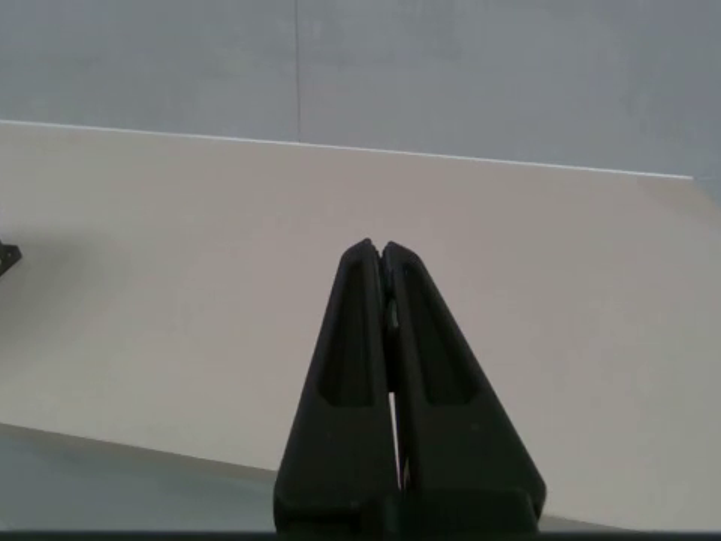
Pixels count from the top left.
Q1. what's the gap in depth from the beige counter located at (168,301) to point (463,230)
(Unit: inches) Number only.
A1. 4.4

Q2. what is distance of point (63,199) to the camera
(Unit: inches) Number only.
A2. 22.2

Q3. What distance separates point (60,188) from the camera in inches? Number only.
A3. 22.9

